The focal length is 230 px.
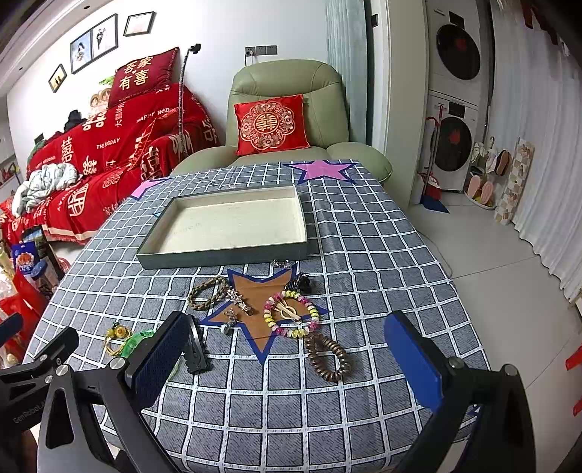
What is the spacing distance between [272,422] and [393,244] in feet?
1.10

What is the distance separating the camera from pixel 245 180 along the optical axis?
2.037ft

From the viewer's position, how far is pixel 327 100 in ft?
4.14

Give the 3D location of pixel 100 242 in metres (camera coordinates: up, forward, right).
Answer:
(-0.007, 0.425, -0.464)

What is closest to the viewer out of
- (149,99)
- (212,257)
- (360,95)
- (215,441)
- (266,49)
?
(215,441)

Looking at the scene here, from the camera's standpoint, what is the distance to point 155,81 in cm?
128.3

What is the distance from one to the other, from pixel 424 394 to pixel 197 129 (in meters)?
1.77

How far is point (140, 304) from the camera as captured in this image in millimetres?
288

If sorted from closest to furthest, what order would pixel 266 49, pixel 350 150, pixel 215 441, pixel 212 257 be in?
1. pixel 215 441
2. pixel 212 257
3. pixel 350 150
4. pixel 266 49

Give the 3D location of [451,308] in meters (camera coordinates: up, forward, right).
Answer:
(-0.098, 0.256, 0.226)

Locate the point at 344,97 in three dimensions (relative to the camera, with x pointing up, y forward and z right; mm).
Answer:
(912, 1296, 352)

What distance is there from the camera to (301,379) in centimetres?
20.9

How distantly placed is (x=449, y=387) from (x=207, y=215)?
19.37 inches

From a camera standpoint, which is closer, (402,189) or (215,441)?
(215,441)

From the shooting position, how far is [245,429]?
0.16m

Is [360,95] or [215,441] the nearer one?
[215,441]

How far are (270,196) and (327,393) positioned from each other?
1.358 ft

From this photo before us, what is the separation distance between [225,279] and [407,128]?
1392 mm

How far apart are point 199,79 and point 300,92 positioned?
94.2 centimetres

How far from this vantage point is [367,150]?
3.114 feet

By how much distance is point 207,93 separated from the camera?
1585 mm

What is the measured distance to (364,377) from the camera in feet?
0.67
